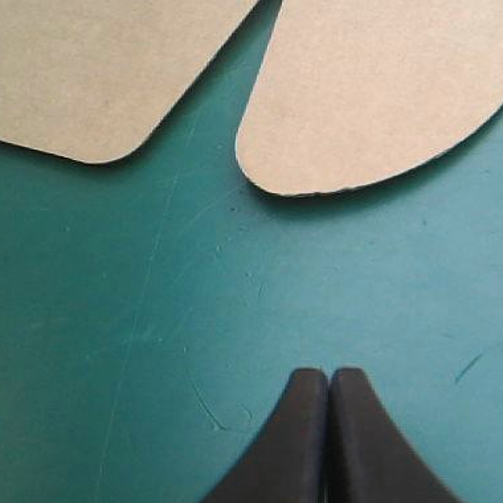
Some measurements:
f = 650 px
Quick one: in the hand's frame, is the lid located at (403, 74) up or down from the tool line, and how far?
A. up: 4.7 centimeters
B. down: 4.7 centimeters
A
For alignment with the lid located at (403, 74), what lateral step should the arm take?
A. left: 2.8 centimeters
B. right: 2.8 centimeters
B
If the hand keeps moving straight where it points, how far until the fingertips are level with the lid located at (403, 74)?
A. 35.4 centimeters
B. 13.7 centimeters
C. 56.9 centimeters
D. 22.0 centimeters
B
